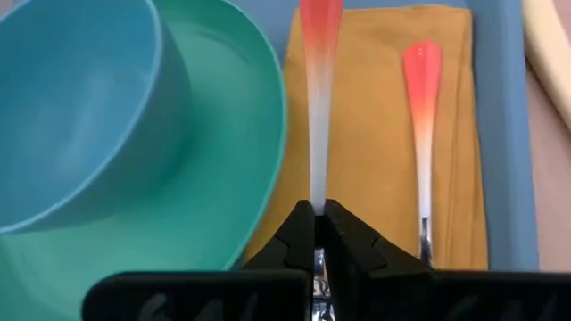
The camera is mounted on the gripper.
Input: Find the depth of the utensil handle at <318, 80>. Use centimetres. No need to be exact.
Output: 11
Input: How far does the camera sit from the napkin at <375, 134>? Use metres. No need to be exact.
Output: 0.17
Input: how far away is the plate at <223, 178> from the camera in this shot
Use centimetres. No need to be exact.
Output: 18
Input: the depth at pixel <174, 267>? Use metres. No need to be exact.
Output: 0.18
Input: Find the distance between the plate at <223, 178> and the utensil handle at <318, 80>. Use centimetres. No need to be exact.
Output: 10
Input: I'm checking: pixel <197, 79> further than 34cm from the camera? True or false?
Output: false
